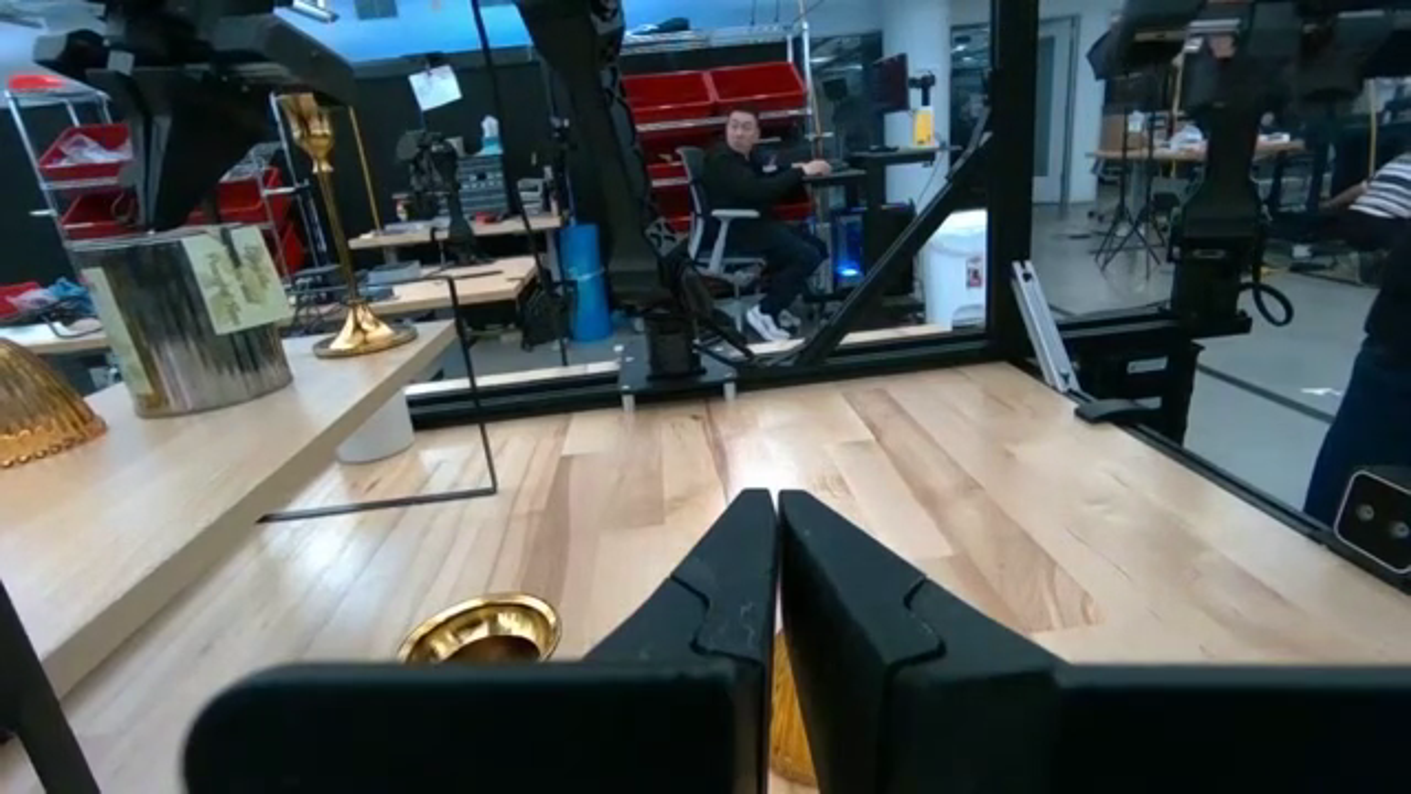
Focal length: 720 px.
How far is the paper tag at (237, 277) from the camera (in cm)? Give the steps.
Real size ≈ 3.8 cm
Edges: (202, 290), (272, 265)
Size in the image = √((272 − 202)² + (290 − 265)²) = 74 px
Depth = focal length × real size / size in the image = 720 × 3.8 / 74 = 37.0 cm
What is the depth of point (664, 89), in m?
4.256
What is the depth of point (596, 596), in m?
0.434
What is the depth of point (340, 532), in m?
0.551
